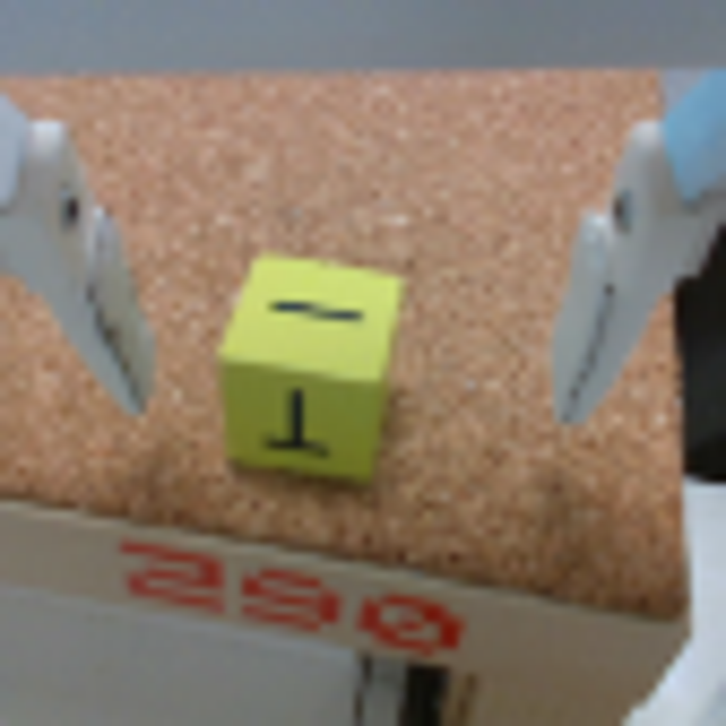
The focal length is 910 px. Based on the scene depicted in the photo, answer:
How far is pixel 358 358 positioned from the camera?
0.18 meters

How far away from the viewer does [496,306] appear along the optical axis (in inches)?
9.77

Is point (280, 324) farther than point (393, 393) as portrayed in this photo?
No

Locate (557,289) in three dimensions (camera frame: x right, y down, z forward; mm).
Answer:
(52, -21, 254)

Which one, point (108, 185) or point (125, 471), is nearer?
point (125, 471)

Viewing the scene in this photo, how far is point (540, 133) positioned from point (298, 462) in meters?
0.16

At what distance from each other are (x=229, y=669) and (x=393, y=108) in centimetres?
19.5

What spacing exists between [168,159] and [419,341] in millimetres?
109

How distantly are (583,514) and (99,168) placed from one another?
180mm

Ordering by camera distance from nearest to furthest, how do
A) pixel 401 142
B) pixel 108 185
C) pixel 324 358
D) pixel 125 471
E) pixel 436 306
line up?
pixel 324 358, pixel 125 471, pixel 436 306, pixel 108 185, pixel 401 142

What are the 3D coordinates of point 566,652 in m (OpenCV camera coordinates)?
(0.043, 0.064, 0.202)

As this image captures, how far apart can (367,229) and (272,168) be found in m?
0.04

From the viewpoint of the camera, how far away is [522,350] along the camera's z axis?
0.24 meters

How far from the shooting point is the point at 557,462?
21.2 cm

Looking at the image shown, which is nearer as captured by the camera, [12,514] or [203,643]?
[12,514]

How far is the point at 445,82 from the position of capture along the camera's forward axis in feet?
1.08

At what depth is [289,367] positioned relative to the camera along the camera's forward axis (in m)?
0.18

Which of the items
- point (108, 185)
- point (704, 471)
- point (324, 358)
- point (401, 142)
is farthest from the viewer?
point (704, 471)

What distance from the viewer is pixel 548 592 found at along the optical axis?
0.625 ft

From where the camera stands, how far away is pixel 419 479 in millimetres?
207

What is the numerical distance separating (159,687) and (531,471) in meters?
0.15

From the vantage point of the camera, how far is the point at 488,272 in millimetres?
258

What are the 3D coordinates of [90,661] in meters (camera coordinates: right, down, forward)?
(-0.088, 0.094, 0.289)
